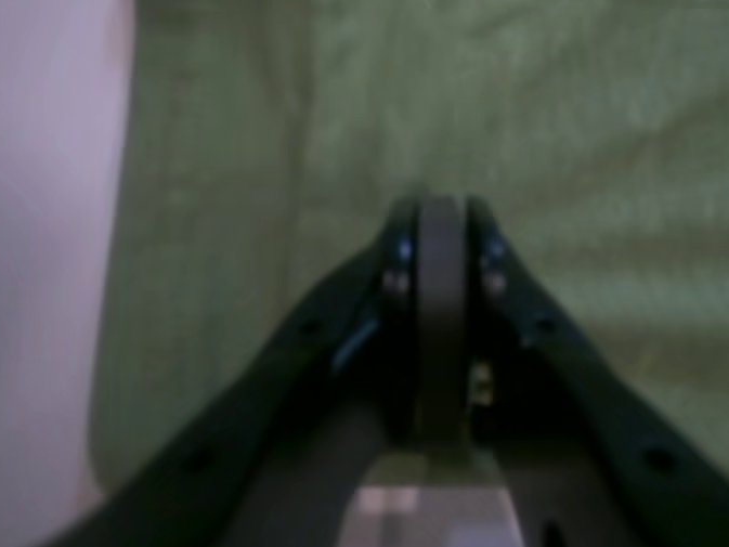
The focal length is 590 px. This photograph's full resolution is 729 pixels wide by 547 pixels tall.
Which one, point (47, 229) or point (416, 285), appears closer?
point (416, 285)

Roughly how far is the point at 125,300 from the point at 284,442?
0.275 ft

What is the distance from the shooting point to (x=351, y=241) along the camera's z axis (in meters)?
0.14

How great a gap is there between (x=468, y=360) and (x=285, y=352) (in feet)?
0.11

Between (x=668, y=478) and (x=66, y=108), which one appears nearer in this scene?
(x=668, y=478)

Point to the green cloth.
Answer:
(652,142)

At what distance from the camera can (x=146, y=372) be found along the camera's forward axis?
5.48 inches

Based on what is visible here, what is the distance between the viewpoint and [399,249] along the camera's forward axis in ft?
0.33

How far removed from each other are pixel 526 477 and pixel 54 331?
0.356ft

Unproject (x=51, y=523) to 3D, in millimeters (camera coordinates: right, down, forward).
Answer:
(-67, 55, 137)

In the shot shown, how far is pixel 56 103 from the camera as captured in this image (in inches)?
5.52

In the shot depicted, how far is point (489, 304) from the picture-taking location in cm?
9.1

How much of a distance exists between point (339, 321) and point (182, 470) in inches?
1.22

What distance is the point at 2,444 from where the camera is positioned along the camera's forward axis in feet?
0.46

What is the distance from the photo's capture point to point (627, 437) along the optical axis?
62mm

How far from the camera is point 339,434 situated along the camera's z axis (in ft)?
0.28

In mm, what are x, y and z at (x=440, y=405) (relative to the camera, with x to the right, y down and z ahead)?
(13, 22, 100)

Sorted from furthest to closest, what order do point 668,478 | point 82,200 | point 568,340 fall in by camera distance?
point 82,200 → point 568,340 → point 668,478
